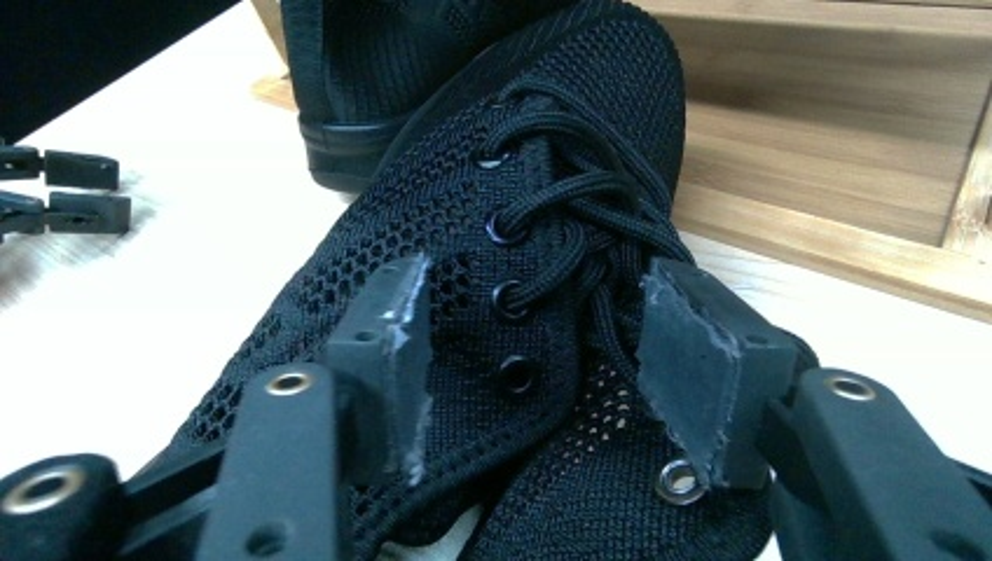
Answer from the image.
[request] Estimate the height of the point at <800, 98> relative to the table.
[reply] Around 0.0 inches.
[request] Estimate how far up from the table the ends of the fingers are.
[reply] Around 3.2 inches.
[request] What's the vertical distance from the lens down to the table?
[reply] Around 6.9 inches.
